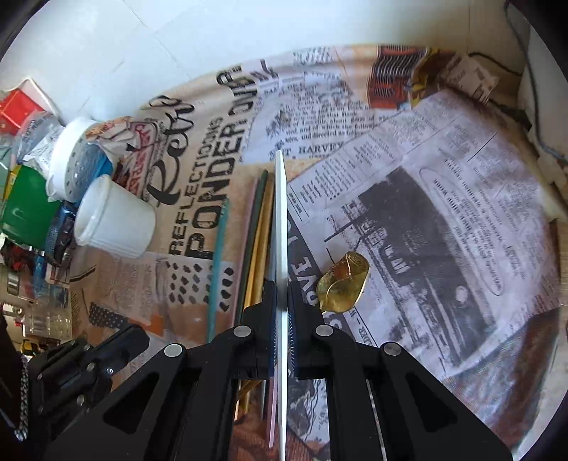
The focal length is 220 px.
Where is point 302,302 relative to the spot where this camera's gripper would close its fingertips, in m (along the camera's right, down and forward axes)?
(0.010, -0.005, -0.032)

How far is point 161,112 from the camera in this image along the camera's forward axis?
12.50 inches

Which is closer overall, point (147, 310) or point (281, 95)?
point (147, 310)

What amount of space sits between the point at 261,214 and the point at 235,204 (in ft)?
0.116

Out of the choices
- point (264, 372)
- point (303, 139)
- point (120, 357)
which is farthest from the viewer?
point (303, 139)

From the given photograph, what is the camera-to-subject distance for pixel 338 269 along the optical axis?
15.5 centimetres

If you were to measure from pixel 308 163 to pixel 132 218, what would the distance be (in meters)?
0.210

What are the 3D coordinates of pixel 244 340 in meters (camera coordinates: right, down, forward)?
(-0.012, 0.038, 0.072)

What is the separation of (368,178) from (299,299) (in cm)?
13.0

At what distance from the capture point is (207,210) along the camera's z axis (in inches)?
9.07

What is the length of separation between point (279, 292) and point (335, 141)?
161 mm

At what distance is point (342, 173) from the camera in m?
0.189

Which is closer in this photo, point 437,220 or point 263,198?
point 437,220

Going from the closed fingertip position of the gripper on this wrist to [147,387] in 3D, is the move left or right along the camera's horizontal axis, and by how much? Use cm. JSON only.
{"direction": "left", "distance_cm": 4.3}

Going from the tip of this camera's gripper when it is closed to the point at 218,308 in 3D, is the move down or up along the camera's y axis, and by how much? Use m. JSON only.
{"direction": "down", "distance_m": 0.031}

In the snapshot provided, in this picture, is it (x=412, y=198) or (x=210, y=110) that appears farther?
(x=210, y=110)

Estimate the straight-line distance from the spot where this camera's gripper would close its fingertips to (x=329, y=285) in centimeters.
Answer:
4.6

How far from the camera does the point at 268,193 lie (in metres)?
0.204

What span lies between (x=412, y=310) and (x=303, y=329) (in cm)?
10.4

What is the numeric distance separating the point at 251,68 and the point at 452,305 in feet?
1.094

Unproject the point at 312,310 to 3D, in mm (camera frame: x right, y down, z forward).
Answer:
(15, 34, 91)

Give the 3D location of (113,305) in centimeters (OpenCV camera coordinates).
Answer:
(-24.6, 10.6, 24.8)

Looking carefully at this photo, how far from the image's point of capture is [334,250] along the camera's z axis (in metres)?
0.168

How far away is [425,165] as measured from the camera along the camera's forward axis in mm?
160

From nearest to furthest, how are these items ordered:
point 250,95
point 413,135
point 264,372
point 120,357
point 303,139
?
point 264,372 → point 120,357 → point 413,135 → point 303,139 → point 250,95

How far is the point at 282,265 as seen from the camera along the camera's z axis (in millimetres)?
124

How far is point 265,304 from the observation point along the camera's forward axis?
95 mm
